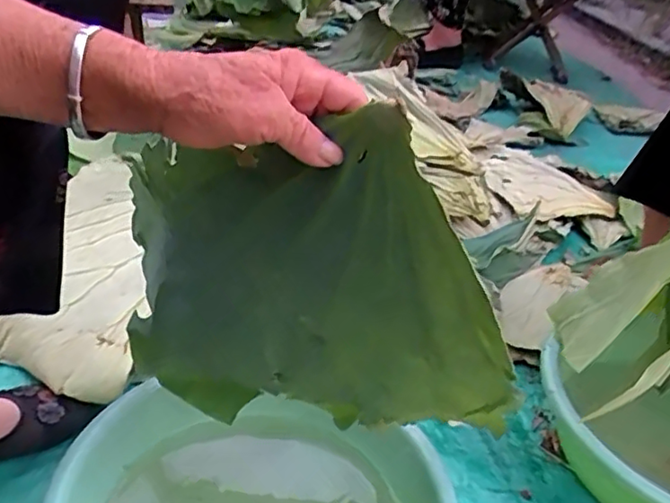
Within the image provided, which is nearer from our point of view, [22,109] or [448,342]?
[22,109]

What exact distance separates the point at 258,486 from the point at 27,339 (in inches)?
12.49

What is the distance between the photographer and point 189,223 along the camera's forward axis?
0.47 metres

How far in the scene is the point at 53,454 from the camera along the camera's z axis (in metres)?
0.64

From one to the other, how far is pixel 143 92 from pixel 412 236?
17.6 centimetres

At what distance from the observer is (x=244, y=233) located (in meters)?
0.42

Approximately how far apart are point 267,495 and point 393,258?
392 mm

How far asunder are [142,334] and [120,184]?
2.134ft

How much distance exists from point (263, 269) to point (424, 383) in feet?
0.48

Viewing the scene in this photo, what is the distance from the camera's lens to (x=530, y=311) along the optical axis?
1.04 metres

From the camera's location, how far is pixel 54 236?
550mm

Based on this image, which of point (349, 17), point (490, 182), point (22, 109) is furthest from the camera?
point (349, 17)

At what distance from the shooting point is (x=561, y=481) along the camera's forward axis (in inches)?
27.71

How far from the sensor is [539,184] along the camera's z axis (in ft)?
4.09

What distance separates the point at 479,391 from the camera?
443 millimetres

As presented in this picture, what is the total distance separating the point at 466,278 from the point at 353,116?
0.390ft

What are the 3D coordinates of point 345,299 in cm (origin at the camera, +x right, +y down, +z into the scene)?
(0.7, 3.3, 42.5)

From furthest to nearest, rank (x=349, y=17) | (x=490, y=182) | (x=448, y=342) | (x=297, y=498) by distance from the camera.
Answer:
(x=349, y=17)
(x=490, y=182)
(x=297, y=498)
(x=448, y=342)

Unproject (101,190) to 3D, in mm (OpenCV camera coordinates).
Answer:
(-433, -113, 1135)

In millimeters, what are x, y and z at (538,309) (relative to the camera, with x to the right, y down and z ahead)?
(342, 97, 1029)

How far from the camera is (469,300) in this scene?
379mm

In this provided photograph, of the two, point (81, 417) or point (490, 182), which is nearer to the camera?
point (81, 417)

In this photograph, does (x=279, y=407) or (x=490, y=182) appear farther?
(x=490, y=182)
